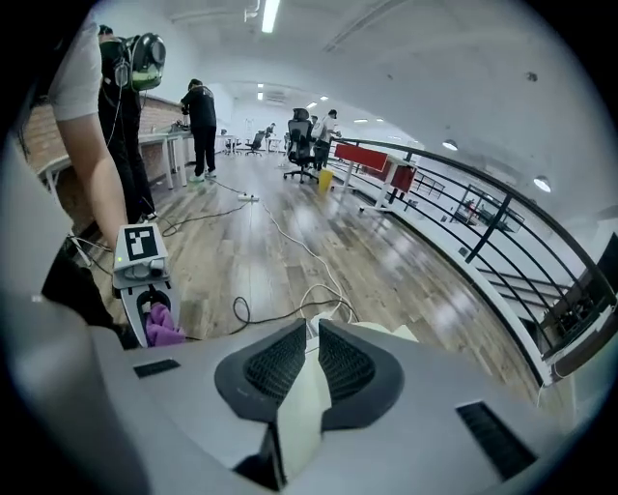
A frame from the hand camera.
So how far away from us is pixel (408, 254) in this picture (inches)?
approx. 46.6 in

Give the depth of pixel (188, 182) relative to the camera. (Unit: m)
approx. 1.784 m

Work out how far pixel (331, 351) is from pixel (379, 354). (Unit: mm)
approx. 39 mm

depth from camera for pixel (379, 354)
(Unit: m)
approx. 0.054 m

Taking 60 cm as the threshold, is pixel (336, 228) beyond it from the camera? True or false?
true

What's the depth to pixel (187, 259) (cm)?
approx. 71.1 cm

